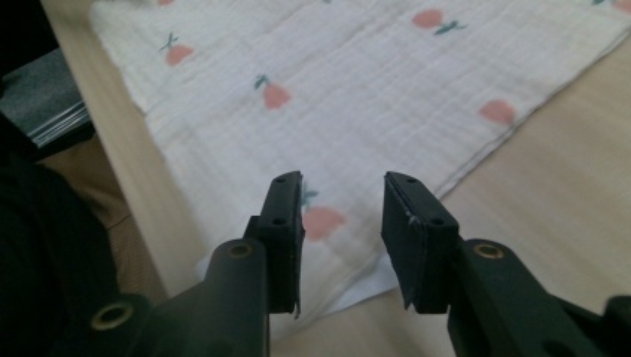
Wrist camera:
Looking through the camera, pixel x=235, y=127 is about 6.7 inches away.
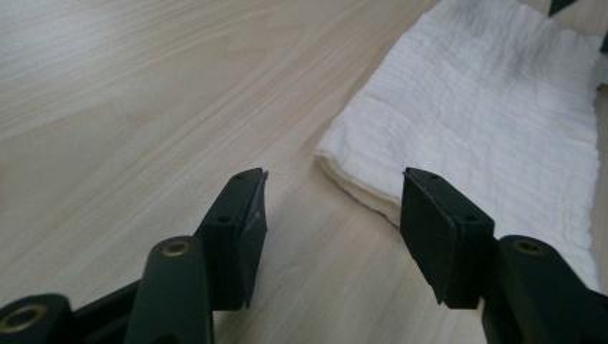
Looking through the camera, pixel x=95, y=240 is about 4.3 inches away.
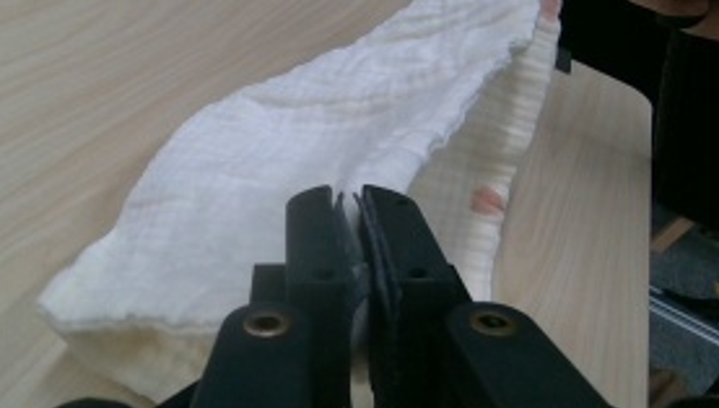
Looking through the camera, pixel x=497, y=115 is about 8.8 inches away.
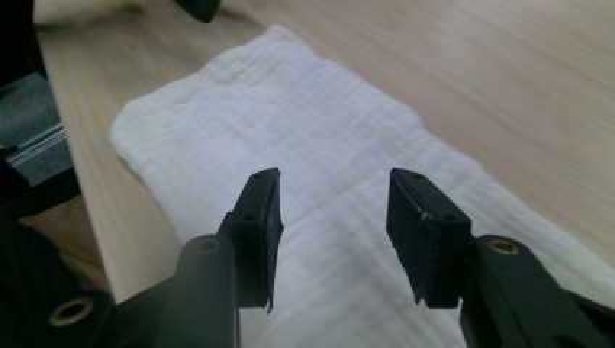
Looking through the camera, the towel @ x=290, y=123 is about 7.7 inches away.
